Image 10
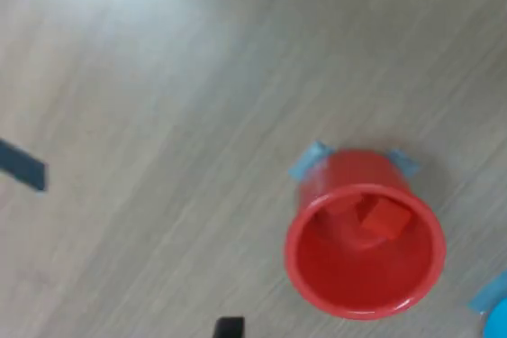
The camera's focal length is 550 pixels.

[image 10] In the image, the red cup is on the right.
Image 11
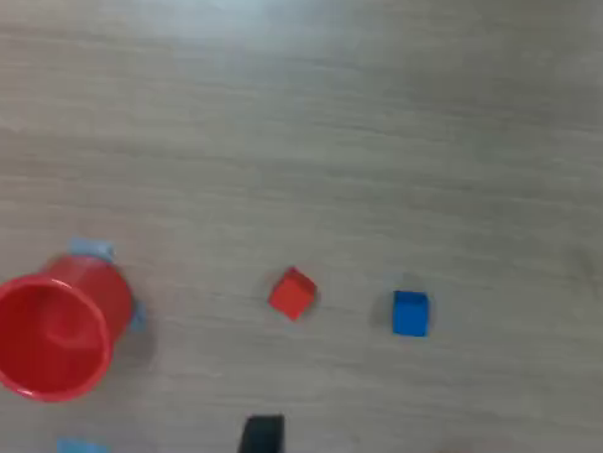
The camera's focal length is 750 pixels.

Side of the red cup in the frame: left.
